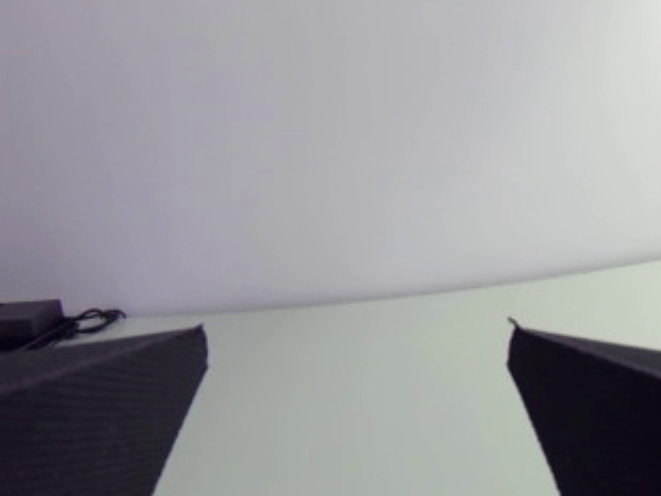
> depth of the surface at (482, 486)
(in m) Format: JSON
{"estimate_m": 0.324}
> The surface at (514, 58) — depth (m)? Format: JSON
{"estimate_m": 0.710}
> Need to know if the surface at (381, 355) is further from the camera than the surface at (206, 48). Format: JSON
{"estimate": false}
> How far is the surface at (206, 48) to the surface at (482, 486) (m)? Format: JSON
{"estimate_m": 0.707}
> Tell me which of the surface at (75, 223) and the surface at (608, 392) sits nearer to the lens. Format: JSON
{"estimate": "surface at (608, 392)"}
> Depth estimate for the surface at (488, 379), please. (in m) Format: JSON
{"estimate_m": 0.483}
